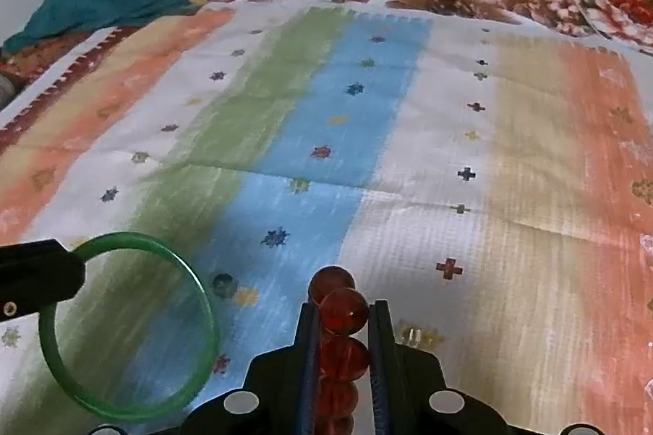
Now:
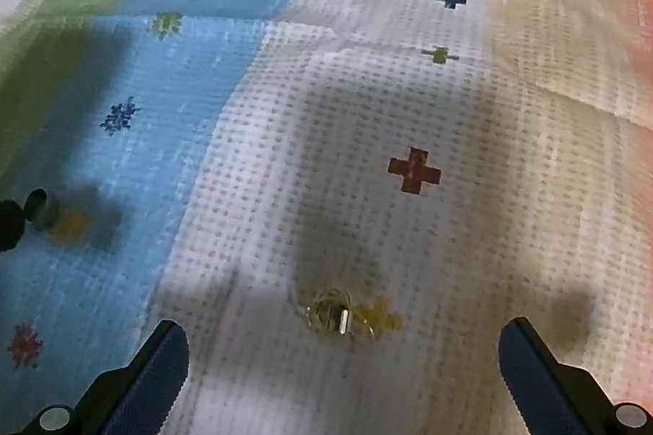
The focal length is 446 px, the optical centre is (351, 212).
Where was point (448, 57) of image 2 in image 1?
[465, 210]
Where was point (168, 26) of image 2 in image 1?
[301, 186]
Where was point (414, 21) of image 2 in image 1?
[445, 189]
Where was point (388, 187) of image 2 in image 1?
[436, 277]
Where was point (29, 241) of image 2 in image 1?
[216, 304]
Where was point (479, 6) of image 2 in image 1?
[483, 178]
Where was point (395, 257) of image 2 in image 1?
[440, 311]
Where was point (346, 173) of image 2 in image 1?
[413, 272]
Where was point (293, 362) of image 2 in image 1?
hidden
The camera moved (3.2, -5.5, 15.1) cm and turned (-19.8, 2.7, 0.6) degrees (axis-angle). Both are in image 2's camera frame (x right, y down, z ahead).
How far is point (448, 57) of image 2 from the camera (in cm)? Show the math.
Match in image 1: (465, 210)
Lens distortion: too large to triangulate
Depth: about 19.1 cm
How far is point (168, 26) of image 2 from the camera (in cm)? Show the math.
Match in image 1: (301, 186)
Lens distortion: too large to triangulate
Depth: about 21.0 cm
